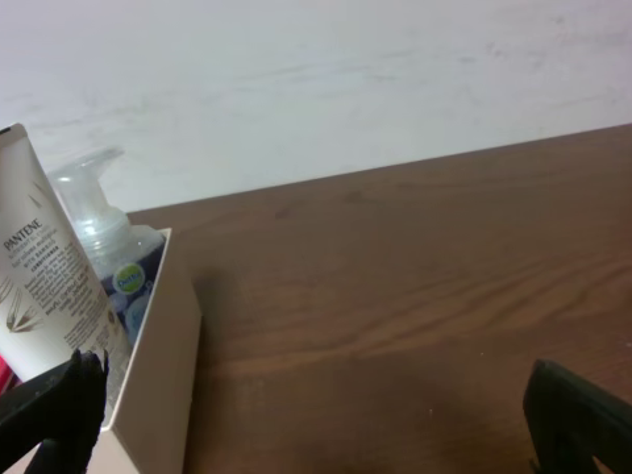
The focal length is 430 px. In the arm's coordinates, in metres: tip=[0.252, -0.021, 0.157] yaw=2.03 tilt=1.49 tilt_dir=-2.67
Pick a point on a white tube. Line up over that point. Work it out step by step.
White tube: pixel (21, 250)
Where the gripper would land: below the picture
Gap right in the picture ≈ -0.129 m
Gap up in the picture ≈ 0.093 m
Picture right, in the arm's axes = (cos(yaw), sin(yaw)) = (cos(2.03), sin(2.03)) = (-0.443, 0.896)
Picture up, in the arm's axes = (-sin(yaw), cos(yaw)) = (-0.896, -0.443)
Move = gap right × picture right + gap up × picture up = -0.129 × (-0.443, 0.896) + 0.093 × (-0.896, -0.443) = (-0.026, -0.157) m
Goal = tip + move = (0.252, -0.021) + (-0.026, -0.157) = (0.226, -0.178) m
Length of the move = √((-0.026)² + (-0.157)²) = 0.159 m
Lined up to begin with (within 0.02 m)? 0.159 ≥ 0.02, so no
